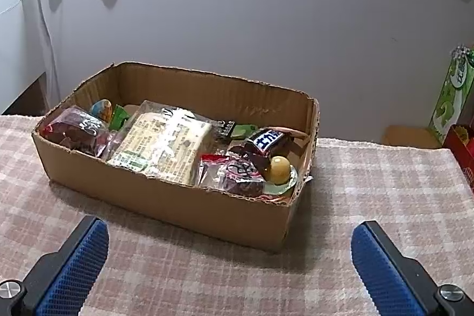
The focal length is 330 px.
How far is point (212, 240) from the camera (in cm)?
27.3
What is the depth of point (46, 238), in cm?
26.2
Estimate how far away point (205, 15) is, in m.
0.726
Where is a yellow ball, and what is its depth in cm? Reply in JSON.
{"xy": [279, 169], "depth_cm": 31.0}
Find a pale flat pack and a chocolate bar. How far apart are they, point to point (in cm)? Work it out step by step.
Pale flat pack: at (166, 146), depth ≈ 31.0 cm
Chocolate bar: at (268, 140), depth ≈ 32.7 cm
Offset across the image ≈ 9.8 cm
Depth offset = 32.7 - 31.0 = 1.7 cm
Total distance = √(offset across the image² + depth offset²) = √(9.8² + 1.7²) = 9.9 cm
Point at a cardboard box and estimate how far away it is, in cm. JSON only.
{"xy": [166, 201], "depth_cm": 25.9}
